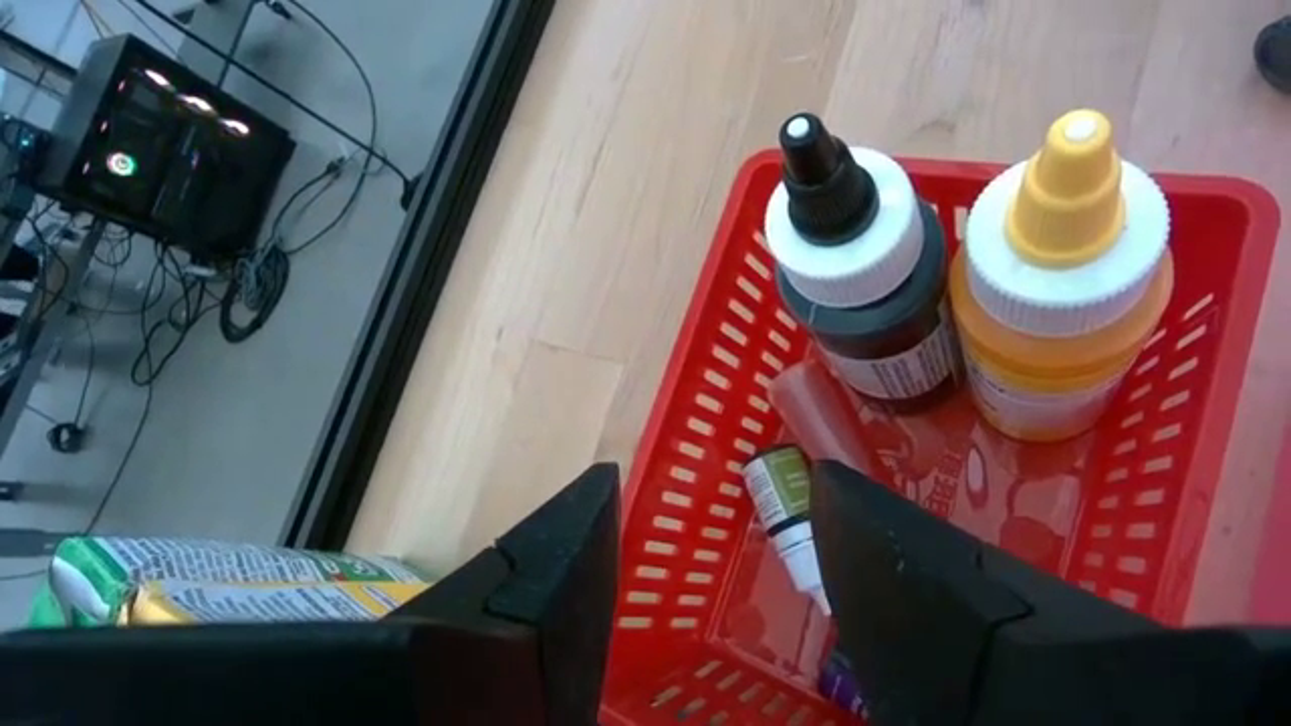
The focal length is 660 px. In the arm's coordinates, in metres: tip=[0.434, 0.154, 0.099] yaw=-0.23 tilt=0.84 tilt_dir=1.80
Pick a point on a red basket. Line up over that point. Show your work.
Red basket: pixel (1181, 432)
Going straight down, the gripper lands at: (835, 544)
Gap right in the picture ≈ 0.077 m
Gap up in the picture ≈ 0.012 m
Picture right, in the arm's axes = (cos(yaw), sin(yaw)) = (cos(-0.23), sin(-0.23)) = (0.974, -0.228)
Picture up, in the arm's axes = (-sin(yaw), cos(yaw)) = (0.228, 0.974)
Move = gap right × picture right + gap up × picture up = 0.077 × (0.974, -0.228) + 0.012 × (0.228, 0.974) = (0.078, -0.006) m
New position = tip + move = (0.434, 0.154) + (0.078, -0.006) = (0.512, 0.148) m
Length of the move = √(0.078² + (-0.006)²) = 0.078 m
Lined up already (within 0.02 m)? 0.078 ≥ 0.02, so no
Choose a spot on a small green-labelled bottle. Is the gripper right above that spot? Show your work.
Small green-labelled bottle: pixel (785, 513)
Going straight down, the gripper lands at: (835, 544)
Gap right in the picture ≈ -0.009 m
Gap up in the picture ≈ 0.007 m
Picture right, in the arm's axes = (cos(yaw), sin(yaw)) = (cos(-0.23), sin(-0.23)) = (0.974, -0.228)
Picture up, in the arm's axes = (-sin(yaw), cos(yaw)) = (0.228, 0.974)
Move = gap right × picture right + gap up × picture up = -0.009 × (0.974, -0.228) + 0.007 × (0.228, 0.974) = (-0.007, 0.009) m
New position = tip + move = (0.434, 0.154) + (-0.007, 0.009) = (0.427, 0.163) m
Length of the move = √((-0.007)² + 0.009²) = 0.011 m
Lined up (within 0.02 m)? 0.011 < 0.02, so yes
